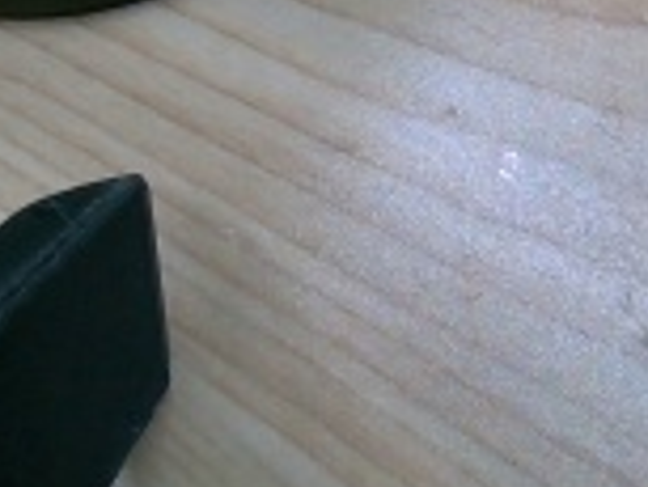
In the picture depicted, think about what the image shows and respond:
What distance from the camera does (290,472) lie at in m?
0.099

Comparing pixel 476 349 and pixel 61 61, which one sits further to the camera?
pixel 61 61

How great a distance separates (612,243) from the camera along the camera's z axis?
4.07 inches

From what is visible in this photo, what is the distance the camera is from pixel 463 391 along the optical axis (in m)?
0.099

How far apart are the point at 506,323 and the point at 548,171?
0.065 feet

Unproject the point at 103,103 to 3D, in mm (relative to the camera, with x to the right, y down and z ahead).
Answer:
(-27, -18, 121)

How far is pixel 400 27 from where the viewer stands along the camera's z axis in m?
0.119

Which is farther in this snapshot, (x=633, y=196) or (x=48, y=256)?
(x=633, y=196)

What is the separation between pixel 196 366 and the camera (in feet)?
0.345

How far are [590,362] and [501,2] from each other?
0.163ft

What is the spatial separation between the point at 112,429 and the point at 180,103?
0.048 m

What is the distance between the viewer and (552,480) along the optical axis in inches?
3.71

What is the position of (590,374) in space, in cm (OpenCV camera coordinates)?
(2.9, 1.4, 9.8)

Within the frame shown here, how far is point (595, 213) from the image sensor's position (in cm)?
10.5

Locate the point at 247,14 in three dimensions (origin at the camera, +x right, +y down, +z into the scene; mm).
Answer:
(-10, -30, 123)

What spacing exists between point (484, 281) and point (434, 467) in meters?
0.021

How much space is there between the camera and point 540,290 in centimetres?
10.3

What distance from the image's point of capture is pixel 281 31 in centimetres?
12.1

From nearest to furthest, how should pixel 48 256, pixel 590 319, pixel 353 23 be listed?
pixel 48 256, pixel 590 319, pixel 353 23

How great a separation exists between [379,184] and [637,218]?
0.031m

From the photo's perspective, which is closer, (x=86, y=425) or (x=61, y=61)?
(x=86, y=425)

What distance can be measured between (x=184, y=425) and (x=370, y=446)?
20 millimetres

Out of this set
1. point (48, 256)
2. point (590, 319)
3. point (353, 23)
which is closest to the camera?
point (48, 256)
